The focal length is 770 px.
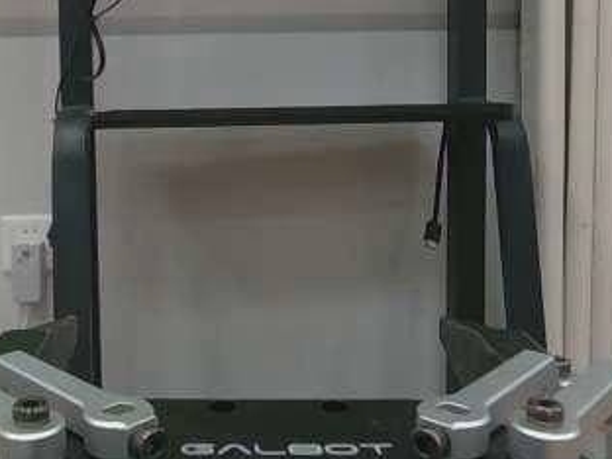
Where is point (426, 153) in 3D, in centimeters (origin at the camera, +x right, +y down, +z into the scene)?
(17.8, -11.5, 117.6)

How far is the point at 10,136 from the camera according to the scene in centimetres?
106.2

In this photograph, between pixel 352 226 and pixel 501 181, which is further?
pixel 352 226

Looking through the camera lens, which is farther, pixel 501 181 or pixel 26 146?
pixel 26 146

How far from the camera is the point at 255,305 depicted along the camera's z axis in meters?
1.168

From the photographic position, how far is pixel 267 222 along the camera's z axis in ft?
3.772

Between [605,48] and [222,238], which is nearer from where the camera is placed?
[605,48]

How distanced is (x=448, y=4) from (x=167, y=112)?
46.3 centimetres

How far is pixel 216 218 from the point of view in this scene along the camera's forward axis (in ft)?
3.724

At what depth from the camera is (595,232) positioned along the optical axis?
1.077m

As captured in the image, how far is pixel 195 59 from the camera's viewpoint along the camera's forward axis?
1092 millimetres

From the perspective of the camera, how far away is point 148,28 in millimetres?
1072

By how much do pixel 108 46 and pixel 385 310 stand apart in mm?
573

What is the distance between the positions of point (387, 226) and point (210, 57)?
0.366 m

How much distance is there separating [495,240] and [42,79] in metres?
0.685

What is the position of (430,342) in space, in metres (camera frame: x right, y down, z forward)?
(0.187, 0.170, 1.226)

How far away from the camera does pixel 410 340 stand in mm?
1220

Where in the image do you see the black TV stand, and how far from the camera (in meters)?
(281, 191), 1.145 meters
